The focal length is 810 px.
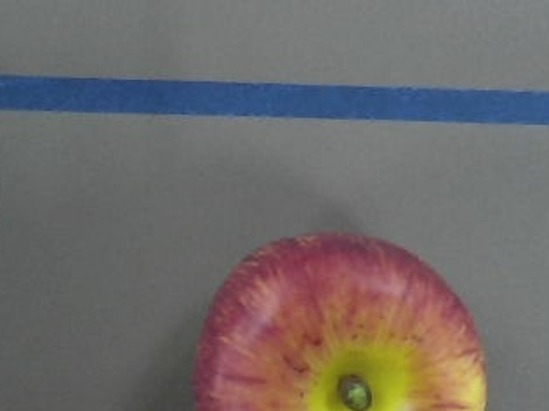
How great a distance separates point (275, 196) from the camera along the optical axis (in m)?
0.25

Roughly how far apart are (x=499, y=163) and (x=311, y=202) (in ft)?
0.20

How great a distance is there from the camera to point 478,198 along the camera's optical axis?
0.25 metres

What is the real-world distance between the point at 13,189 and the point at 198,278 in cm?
6.1

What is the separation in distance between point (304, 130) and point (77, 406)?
108mm

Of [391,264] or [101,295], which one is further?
[101,295]

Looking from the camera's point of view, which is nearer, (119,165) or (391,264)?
(391,264)

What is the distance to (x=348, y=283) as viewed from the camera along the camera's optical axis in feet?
0.61

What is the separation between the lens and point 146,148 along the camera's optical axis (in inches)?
9.69

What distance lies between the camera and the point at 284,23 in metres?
0.25

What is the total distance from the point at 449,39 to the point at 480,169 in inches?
1.63

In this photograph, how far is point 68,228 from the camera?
24.4 centimetres

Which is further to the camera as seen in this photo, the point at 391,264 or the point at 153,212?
the point at 153,212

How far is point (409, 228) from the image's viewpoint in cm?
24.7

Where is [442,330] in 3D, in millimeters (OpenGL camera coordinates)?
(39, -29, -186)

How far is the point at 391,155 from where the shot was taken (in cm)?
24.9

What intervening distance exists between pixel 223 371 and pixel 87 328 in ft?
0.24

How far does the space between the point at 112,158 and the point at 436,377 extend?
11.9cm

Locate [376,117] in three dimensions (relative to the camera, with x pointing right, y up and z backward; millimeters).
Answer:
(31, 27, -249)

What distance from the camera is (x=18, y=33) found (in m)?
0.25

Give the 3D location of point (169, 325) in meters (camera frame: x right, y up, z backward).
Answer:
(-0.032, -0.036, -0.244)
